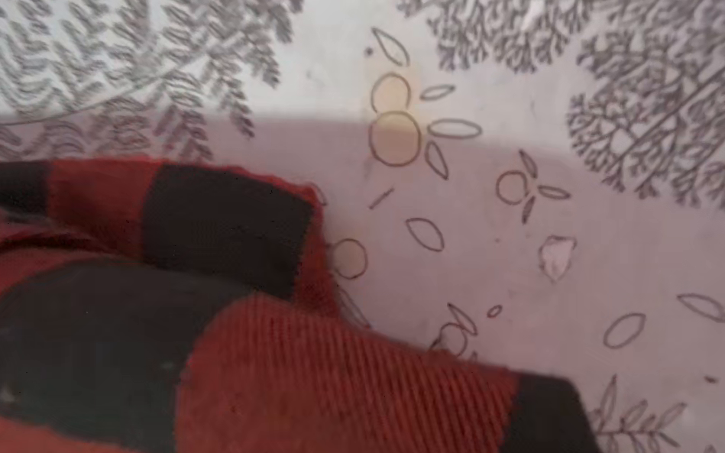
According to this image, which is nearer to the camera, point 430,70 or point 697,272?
point 697,272

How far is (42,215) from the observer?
0.131 meters

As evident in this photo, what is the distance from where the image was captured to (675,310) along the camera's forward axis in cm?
7.8

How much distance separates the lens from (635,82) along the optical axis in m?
0.081

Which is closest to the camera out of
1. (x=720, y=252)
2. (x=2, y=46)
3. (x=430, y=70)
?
(x=720, y=252)

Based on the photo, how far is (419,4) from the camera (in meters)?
0.099

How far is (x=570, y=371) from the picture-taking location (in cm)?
8.5

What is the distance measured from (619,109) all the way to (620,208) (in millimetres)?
15

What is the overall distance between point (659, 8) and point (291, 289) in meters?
0.080

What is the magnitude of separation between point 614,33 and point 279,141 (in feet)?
0.219

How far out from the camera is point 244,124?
0.119 m

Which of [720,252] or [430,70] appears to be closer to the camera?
[720,252]

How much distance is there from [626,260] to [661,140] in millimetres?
18

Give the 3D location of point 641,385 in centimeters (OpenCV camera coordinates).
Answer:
(4.7, 2.5, 8.0)

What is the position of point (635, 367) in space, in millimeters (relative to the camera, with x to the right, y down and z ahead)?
(46, 22, 80)

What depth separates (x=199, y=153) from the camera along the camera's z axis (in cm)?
12.6

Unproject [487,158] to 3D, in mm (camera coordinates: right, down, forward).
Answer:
(23, -11, 93)

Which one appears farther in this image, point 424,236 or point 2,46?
point 2,46

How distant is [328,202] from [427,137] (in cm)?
2.5

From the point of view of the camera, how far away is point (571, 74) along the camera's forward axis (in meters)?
0.086

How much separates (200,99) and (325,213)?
0.133ft

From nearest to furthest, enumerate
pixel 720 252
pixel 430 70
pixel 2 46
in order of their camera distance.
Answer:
pixel 720 252, pixel 430 70, pixel 2 46

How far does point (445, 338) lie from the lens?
9.7cm
